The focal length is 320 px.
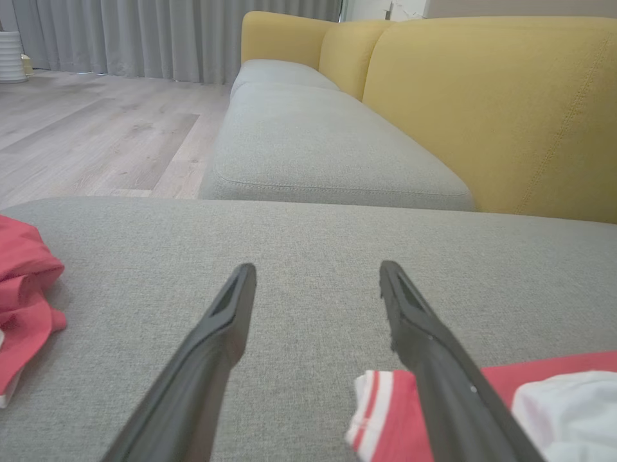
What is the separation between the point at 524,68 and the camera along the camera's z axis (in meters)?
0.605

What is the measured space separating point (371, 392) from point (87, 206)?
37.1cm

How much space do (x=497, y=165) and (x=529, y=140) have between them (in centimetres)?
8.1

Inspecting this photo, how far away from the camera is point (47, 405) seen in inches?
6.53

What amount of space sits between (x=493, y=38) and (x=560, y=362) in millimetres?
777

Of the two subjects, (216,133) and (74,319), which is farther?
(216,133)

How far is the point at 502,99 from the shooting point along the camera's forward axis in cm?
65.2

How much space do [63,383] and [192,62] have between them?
12.316ft

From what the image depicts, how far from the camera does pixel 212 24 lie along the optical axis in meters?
3.171

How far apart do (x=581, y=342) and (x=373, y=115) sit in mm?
957

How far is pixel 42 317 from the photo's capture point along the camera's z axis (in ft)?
0.638

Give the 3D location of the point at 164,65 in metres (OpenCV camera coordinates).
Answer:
(-1.475, -1.703, 3.272)

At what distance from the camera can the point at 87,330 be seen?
20.9 cm

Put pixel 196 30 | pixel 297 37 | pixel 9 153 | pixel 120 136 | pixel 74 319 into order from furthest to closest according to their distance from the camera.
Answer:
pixel 196 30, pixel 297 37, pixel 120 136, pixel 9 153, pixel 74 319

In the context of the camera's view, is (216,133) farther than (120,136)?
Yes

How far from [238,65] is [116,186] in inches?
106.53

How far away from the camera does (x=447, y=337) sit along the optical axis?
0.072 meters

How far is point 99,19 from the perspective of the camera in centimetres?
301.9

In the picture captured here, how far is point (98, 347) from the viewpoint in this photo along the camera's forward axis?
0.652ft

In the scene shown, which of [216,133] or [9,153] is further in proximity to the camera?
[216,133]

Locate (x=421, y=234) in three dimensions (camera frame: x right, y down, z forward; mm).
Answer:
(133, 4, 365)

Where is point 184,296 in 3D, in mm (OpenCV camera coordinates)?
(-96, 51, 243)

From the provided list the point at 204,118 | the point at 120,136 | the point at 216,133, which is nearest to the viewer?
the point at 120,136
